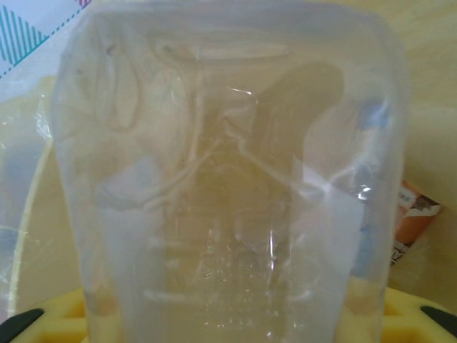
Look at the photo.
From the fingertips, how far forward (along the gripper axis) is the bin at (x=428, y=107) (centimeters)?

about 12.5 cm

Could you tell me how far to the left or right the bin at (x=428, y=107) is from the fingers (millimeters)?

right by 139 mm

